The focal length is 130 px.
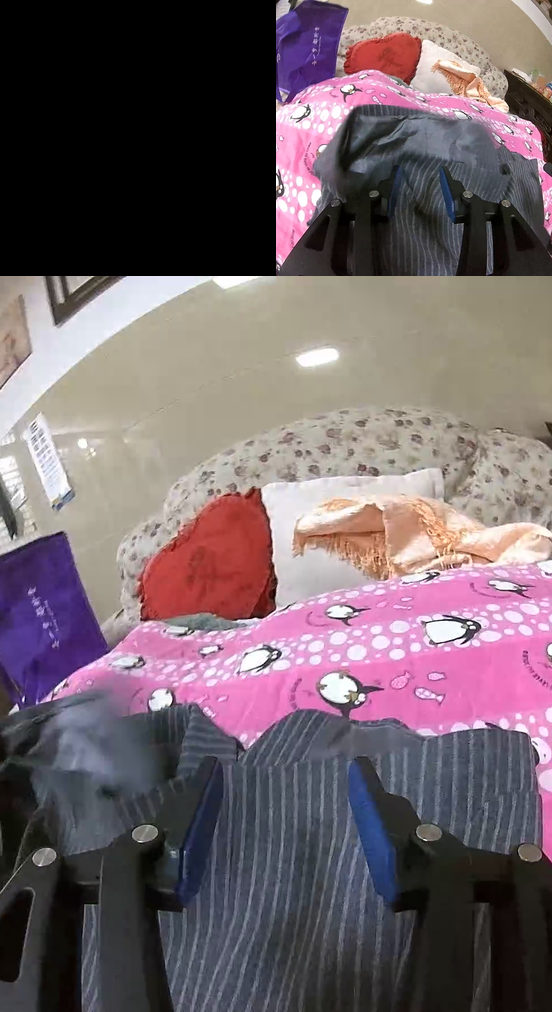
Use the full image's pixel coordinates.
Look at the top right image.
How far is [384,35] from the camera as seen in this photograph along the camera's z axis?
61.1 centimetres

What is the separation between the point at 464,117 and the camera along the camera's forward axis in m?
0.30

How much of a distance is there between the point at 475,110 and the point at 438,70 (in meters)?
0.35

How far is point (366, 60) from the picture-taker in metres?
0.56

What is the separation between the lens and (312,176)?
14.8cm

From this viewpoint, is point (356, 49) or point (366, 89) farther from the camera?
point (356, 49)

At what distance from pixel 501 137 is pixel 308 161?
431 millimetres

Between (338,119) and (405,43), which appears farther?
(405,43)

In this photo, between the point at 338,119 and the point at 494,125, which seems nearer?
the point at 338,119

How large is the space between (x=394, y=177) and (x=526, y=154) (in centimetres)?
40.1

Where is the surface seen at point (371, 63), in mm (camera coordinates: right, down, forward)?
(-225, -382, 572)

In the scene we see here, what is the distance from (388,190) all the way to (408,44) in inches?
29.51

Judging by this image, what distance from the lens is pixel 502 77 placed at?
774 millimetres

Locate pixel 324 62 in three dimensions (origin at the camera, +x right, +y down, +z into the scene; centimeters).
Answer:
(-34.6, -28.6, 35.0)

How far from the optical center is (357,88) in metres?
0.23

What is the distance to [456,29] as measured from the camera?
0.66 m

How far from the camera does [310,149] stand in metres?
0.16
